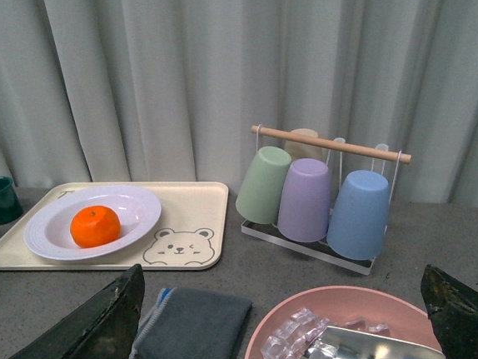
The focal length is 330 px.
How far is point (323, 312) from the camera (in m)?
0.343
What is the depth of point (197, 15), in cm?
55.0
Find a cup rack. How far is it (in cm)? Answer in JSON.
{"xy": [319, 249], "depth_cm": 52.9}
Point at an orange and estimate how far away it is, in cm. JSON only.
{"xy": [95, 226], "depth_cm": 51.0}
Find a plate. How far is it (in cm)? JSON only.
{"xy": [136, 206], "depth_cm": 63.6}
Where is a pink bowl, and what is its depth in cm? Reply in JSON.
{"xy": [340, 303], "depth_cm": 34.4}
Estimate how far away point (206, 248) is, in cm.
54.6
